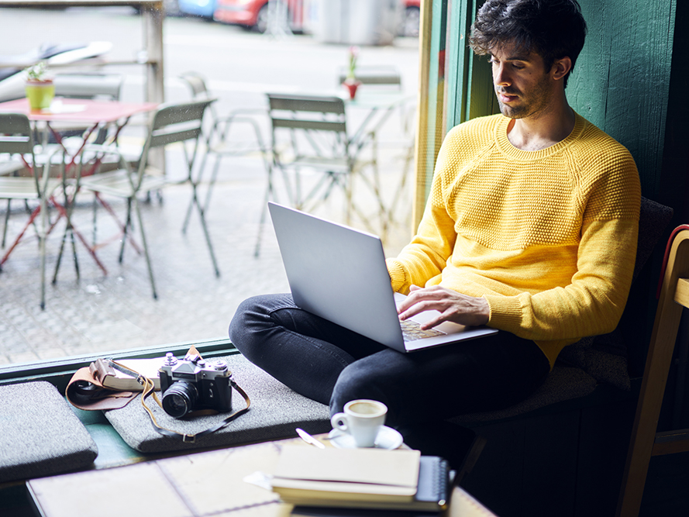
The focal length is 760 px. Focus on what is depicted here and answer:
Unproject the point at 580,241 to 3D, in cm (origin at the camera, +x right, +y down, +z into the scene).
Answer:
(55, -4, 178)

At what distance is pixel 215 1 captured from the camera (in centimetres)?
509

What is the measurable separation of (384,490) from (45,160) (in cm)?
231

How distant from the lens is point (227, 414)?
5.71 ft

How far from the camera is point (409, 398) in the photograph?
1576mm

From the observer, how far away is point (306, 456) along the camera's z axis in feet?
3.72

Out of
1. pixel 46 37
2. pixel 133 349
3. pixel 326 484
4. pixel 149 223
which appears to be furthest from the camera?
pixel 149 223

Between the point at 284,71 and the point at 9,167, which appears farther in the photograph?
the point at 284,71

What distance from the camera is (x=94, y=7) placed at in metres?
3.28

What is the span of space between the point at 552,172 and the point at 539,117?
16cm

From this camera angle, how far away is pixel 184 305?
11.5 feet

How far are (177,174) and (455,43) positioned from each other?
10.0 ft

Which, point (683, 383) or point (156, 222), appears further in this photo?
point (156, 222)

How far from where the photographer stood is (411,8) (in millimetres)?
9232

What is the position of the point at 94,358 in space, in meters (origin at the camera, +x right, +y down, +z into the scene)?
(-0.70, 0.28, 2.12)

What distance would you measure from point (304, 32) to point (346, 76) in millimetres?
3307

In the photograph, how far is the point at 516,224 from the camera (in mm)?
1831

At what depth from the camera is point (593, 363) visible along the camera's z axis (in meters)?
1.91

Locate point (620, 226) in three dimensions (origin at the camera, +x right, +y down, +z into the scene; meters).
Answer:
(0.61, -0.07, 1.71)

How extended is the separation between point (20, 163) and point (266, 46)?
5.07 metres

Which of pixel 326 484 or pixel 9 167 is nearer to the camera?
pixel 326 484

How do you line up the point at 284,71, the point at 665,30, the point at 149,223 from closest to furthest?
the point at 665,30
the point at 149,223
the point at 284,71

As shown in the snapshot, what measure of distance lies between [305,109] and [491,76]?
74.8 inches
